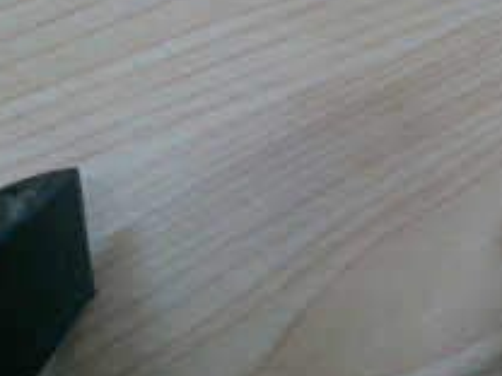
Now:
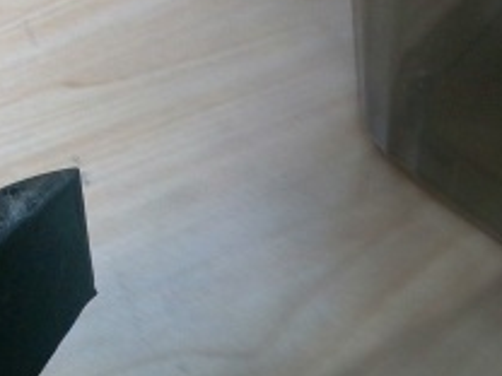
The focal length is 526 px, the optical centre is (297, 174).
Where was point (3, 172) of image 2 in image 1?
out of view
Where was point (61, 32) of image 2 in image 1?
out of view
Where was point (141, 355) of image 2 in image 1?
out of view
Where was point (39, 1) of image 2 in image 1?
out of view
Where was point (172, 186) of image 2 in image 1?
out of view
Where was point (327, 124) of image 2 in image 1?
out of view
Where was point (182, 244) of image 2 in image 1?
out of view
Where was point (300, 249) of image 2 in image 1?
out of view
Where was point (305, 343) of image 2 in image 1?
out of view
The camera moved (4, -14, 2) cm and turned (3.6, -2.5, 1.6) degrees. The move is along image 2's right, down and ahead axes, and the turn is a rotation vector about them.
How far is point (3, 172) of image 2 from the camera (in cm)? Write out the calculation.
In image 1: out of view, so can't triangulate
Depth ≈ 16.5 cm
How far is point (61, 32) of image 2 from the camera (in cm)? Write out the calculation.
In image 1: out of view, so can't triangulate
Depth ≈ 19.2 cm
